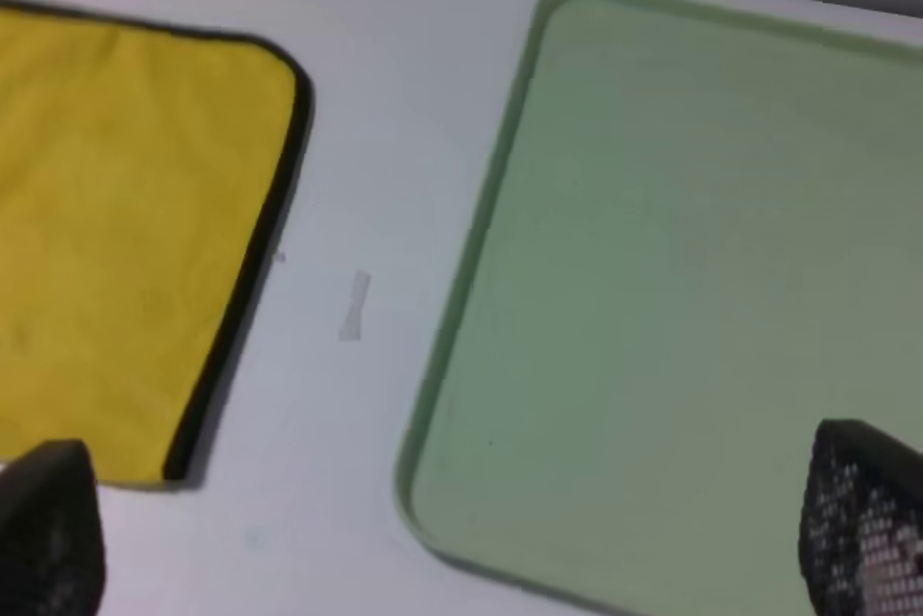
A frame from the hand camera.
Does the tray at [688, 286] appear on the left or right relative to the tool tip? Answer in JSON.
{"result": "right"}
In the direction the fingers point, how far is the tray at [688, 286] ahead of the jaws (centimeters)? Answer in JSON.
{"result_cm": 35.6}
